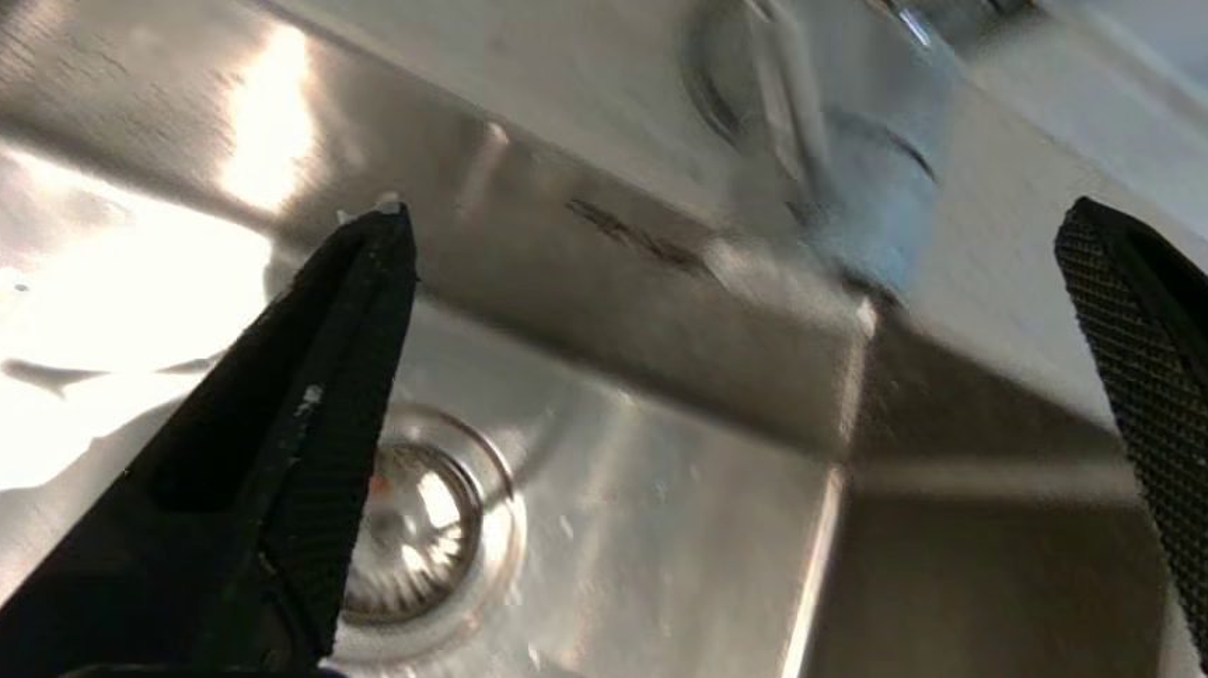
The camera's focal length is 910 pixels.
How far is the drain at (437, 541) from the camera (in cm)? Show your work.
Real size ≈ 11.3 cm
Endpoints: (410, 656), (465, 426)
Size in pixels = √((465 - 410)² + (656 - 426)²) = 236 px
Distance = focal length × real size / size in pixels = 910 × 11.3 / 236 = 43.6 cm
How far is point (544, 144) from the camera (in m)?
0.26
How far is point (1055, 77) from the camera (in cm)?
32.6
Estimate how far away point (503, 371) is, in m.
0.46
